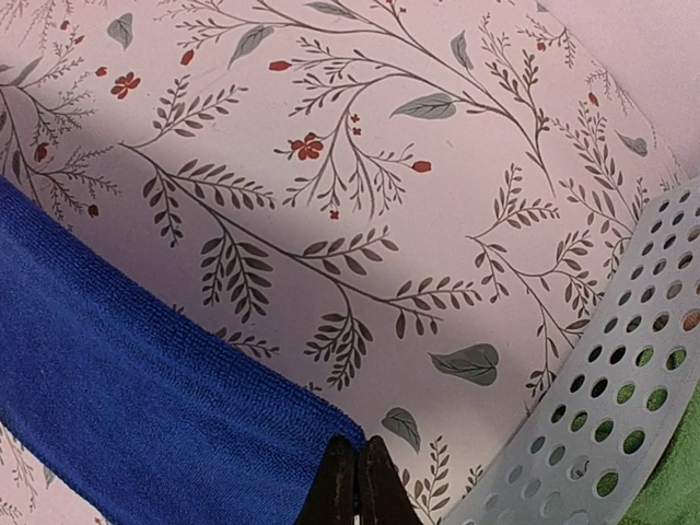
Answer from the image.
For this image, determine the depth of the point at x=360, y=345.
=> 5.8 inches
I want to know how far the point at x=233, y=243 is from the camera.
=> 5.9 inches
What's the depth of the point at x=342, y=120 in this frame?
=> 6.3 inches
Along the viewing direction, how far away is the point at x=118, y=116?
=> 6.0 inches
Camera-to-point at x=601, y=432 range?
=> 4.0 inches
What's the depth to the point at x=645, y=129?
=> 6.9 inches
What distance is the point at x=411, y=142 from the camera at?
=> 6.3 inches
